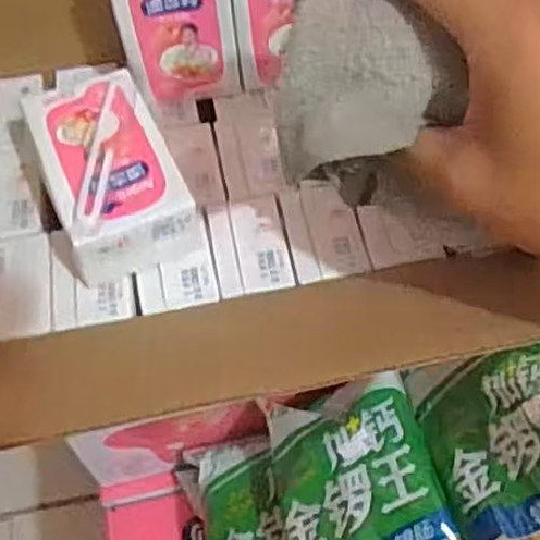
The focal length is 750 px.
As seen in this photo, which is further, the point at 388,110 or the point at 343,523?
the point at 343,523

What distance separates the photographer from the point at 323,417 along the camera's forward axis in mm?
442

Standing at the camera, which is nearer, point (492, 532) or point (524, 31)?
point (524, 31)

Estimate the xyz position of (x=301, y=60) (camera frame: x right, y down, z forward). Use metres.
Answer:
(0.012, -0.078, 0.280)

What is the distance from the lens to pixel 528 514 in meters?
0.401

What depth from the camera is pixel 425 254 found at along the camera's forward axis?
411 millimetres

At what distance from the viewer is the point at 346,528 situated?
42.3cm

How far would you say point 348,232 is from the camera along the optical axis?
414 millimetres

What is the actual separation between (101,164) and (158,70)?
8.9 cm

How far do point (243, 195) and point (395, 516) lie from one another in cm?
20.1

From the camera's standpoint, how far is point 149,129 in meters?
0.412

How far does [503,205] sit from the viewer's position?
0.261m

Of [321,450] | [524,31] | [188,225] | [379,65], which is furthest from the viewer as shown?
[321,450]

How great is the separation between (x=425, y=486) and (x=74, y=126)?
275 millimetres

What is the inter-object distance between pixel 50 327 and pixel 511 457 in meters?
0.257

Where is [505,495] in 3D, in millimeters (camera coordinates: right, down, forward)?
(130, 124, 408)

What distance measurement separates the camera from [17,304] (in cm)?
40.4

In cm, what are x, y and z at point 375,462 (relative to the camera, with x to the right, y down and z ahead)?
(6.0, 10.9, 42.3)

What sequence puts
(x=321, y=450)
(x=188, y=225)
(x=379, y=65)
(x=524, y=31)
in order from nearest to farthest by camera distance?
(x=524, y=31) < (x=379, y=65) < (x=188, y=225) < (x=321, y=450)

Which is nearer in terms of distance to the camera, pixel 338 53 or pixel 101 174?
pixel 338 53

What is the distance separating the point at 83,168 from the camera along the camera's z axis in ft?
1.304

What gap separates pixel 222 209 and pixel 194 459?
0.191 metres

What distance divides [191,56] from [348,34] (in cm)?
19.8
